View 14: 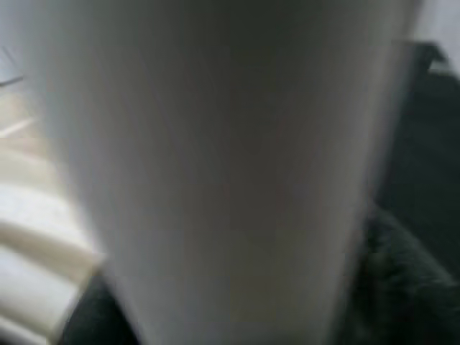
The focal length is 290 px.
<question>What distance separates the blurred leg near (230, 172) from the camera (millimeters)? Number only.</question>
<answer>47</answer>
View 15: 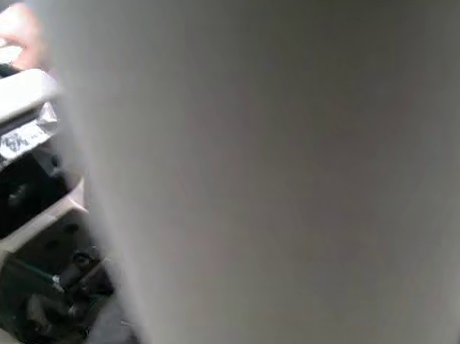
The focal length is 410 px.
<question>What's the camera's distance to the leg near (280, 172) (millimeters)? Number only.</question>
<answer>43</answer>
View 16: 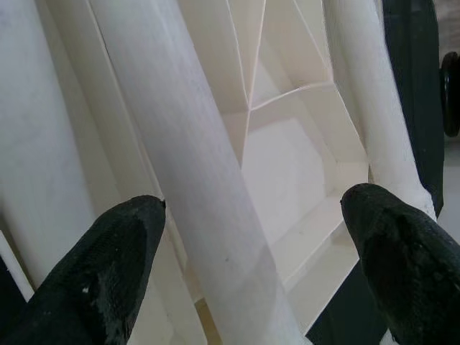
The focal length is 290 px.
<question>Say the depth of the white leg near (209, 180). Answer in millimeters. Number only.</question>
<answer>106</answer>
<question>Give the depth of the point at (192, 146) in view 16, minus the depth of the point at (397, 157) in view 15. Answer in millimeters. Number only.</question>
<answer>62</answer>
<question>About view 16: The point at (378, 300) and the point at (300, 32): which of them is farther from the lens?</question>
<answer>point at (300, 32)</answer>
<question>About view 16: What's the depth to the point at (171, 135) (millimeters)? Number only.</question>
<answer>102</answer>
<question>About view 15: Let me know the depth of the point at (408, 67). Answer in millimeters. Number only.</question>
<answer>38</answer>
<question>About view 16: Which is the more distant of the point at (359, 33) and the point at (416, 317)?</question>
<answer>point at (359, 33)</answer>
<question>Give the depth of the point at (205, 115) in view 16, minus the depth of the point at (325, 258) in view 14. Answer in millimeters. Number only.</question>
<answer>47</answer>
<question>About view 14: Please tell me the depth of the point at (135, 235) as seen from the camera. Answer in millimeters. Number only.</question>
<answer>60</answer>
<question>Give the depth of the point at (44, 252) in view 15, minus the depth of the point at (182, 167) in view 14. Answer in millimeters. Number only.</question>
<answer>97</answer>
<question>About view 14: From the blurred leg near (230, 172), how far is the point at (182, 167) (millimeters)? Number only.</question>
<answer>8</answer>
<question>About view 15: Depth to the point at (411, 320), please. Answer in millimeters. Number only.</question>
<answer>53</answer>
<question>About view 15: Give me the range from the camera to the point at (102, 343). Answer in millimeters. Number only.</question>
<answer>66</answer>
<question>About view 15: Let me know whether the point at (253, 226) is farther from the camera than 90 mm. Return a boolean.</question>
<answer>False</answer>
